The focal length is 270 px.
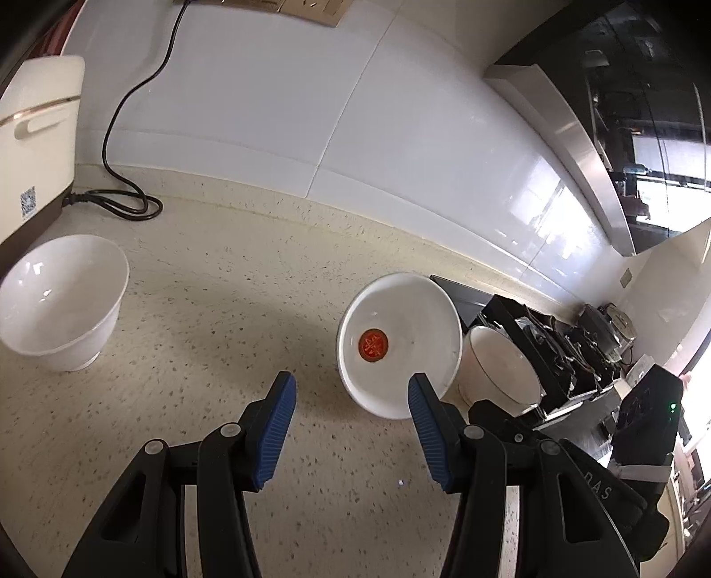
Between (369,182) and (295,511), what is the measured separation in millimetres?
422

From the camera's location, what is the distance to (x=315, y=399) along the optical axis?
0.635 ft

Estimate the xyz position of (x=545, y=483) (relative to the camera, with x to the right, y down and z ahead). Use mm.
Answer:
(50, 46, 46)

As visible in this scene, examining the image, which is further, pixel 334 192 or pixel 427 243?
pixel 427 243

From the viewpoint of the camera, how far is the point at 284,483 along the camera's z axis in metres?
0.136

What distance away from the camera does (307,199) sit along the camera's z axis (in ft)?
1.303

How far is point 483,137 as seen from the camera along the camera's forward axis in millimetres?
377

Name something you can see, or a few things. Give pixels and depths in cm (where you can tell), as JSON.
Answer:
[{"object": "speckled countertop", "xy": [213, 311], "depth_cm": 21.4}, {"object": "red emblem", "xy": [373, 345], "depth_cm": 23.3}, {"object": "gas stove", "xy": [551, 351], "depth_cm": 33.3}, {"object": "green-rimmed bowl", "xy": [500, 369], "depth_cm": 26.2}, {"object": "plain white bowl", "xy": [62, 303]}, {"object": "cream rice cooker", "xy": [38, 134]}]

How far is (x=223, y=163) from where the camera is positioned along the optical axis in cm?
32.7

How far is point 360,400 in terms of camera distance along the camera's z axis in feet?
0.570

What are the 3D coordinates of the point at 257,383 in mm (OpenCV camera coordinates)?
(-67, 56, 185)

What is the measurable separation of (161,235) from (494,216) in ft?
1.887

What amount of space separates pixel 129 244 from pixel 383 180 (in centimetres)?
36.8

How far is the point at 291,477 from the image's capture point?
0.463ft

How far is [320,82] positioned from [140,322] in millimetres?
359

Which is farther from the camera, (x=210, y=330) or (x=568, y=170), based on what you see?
(x=568, y=170)

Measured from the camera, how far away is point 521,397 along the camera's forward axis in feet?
0.749

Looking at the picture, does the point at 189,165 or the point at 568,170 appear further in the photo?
the point at 568,170
